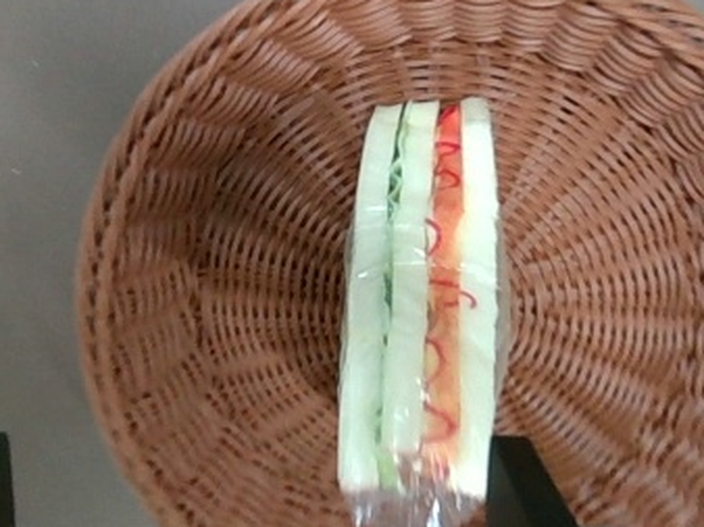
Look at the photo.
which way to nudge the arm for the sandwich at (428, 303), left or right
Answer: right
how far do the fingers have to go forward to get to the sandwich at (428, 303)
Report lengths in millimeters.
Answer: 102
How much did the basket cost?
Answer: The photo can't show what the basket cost.
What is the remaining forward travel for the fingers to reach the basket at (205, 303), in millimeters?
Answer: 194
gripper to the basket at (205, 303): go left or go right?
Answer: left
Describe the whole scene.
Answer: A round brown woven basket sits on a plain grey surface, seen from above. Inside it is a sandwich in clear wrapping, with pale bread and green and orange-red layers. Dark parts of what looks like the gripper show at the lower edges of the view.
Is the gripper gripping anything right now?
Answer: No, its jaws are apart.
